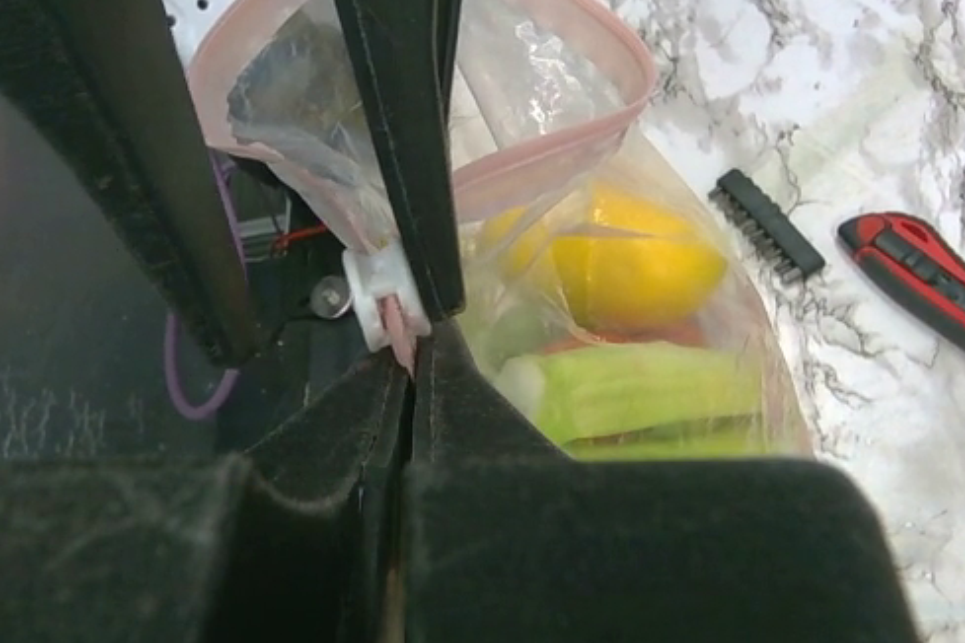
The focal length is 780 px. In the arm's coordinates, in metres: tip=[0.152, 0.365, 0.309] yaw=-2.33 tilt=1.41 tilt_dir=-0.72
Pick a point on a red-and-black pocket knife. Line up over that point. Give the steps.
Red-and-black pocket knife: pixel (898, 251)
Spot straight below the gripper: (590, 541)
Error right in the picture: about 0.176 m
Error up in the picture: about 0.128 m
Picture right, in the arm's axes = (cos(yaw), sin(yaw)) = (cos(-2.33), sin(-2.33)) = (-0.688, -0.725)
Picture up, in the arm's axes = (-sin(yaw), cos(yaw)) = (0.725, -0.688)
Move = error right * picture right + error up * picture up = 0.176 * (-0.688, -0.725) + 0.128 * (0.725, -0.688) = (-0.028, -0.216) m
New position = tip + move = (0.152, 0.365) + (-0.028, -0.216) = (0.124, 0.149) m
Distance to move = sqrt((-0.028)^2 + (-0.216)^2) = 0.218 m
Lined up before moving (within 0.02 m)? 0.218 >= 0.02, so no
